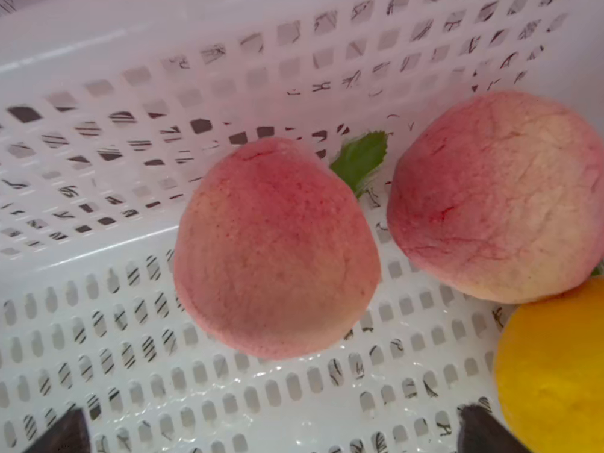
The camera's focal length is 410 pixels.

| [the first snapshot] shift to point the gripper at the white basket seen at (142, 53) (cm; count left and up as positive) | [3.3, 7.4] |
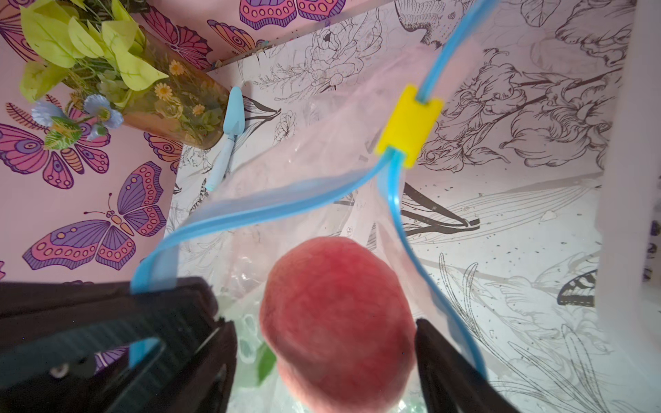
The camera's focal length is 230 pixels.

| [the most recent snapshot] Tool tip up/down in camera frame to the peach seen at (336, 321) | up |
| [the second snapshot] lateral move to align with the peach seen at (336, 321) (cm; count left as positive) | -0.4 |
